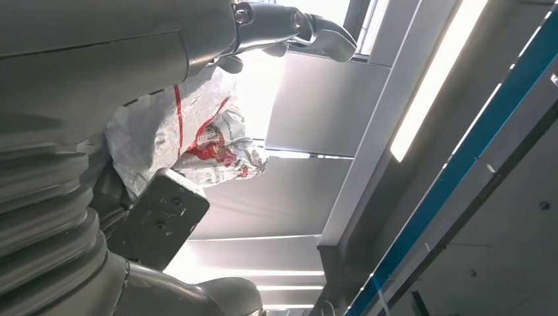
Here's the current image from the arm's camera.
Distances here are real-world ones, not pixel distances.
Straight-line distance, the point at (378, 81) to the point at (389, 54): 1 ft.
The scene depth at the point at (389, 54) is 10 ft.
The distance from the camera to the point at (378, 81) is 10 ft.
